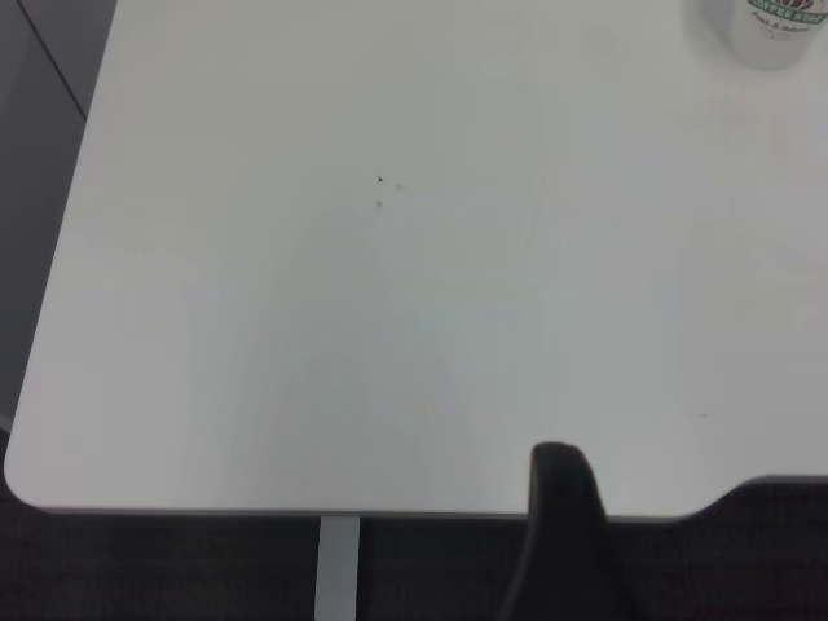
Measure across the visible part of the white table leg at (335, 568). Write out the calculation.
Physical size ≈ 6.1 cm
Edge pixels: (318, 568), (358, 570)
Apparent size = √((358 - 318)² + (570 - 568)²) = 40 px
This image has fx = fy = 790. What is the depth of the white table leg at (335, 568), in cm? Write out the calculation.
Distance from the camera = focal length × physical size / apparent size = 790 × 6.1 / 40 = 120.5 cm
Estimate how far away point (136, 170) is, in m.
0.576
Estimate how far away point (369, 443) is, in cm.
48.5
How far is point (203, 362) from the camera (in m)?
0.510
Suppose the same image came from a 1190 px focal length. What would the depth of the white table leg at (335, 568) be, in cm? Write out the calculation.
Distance from the camera = focal length × physical size / apparent size = 1190 × 6.1 / 40 = 181.5 cm
